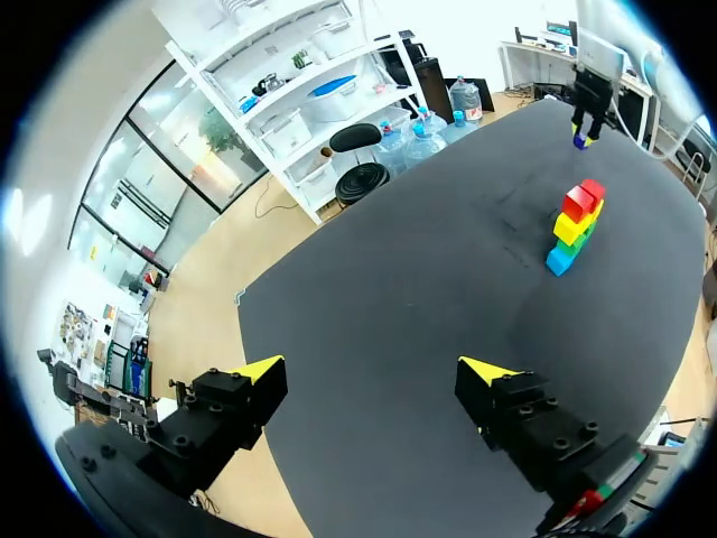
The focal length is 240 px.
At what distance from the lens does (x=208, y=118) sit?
1.851m

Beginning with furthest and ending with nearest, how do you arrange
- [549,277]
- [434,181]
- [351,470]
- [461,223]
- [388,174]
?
1. [388,174]
2. [434,181]
3. [461,223]
4. [549,277]
5. [351,470]

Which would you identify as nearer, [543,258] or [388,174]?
[543,258]

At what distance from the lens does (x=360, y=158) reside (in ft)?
4.438

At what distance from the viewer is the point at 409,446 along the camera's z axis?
0.237 m

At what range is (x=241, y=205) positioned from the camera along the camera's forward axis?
2.596 meters

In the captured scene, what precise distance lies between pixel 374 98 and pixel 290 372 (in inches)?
66.77

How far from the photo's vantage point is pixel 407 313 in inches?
13.10

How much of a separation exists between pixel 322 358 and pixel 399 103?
1905mm

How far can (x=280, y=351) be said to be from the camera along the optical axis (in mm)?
384

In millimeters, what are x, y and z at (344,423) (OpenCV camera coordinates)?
(-35, 210, 284)

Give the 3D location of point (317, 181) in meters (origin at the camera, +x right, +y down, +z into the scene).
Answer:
(-0.354, -0.636, 1.495)

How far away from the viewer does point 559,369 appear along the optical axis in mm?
206

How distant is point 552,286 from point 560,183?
0.233 m

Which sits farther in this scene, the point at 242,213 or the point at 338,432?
the point at 242,213

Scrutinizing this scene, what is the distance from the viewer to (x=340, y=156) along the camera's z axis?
4.716 feet

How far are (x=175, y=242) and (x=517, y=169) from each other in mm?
3958

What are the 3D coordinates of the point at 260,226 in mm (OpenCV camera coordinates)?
(-1067, -462, 2105)

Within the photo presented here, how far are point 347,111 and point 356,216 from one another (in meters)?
1.152

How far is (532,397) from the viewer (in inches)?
2.35

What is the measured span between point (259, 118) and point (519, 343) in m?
1.899

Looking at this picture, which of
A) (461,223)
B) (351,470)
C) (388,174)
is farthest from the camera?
(388,174)

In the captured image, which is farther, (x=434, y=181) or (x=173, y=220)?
(x=173, y=220)
